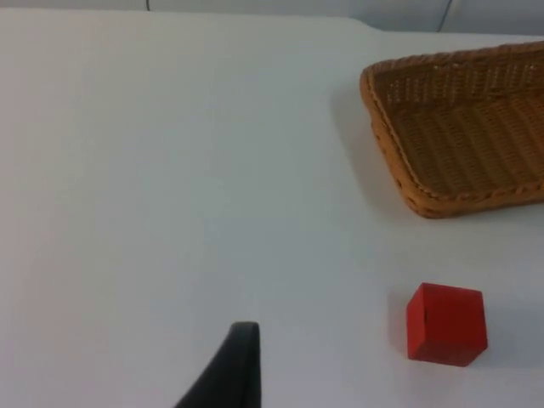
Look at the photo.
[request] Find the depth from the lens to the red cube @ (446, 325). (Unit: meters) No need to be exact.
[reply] Roughly 0.41 m from the viewpoint.
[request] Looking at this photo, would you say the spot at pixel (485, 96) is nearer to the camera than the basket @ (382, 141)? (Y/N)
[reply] N
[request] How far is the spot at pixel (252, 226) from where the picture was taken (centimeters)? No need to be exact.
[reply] 50 cm, roughly.
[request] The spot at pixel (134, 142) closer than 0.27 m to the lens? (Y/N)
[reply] N
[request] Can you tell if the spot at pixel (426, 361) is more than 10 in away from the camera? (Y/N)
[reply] Y
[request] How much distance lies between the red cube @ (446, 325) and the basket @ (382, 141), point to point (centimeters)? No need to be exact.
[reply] That's roughly 19 cm.
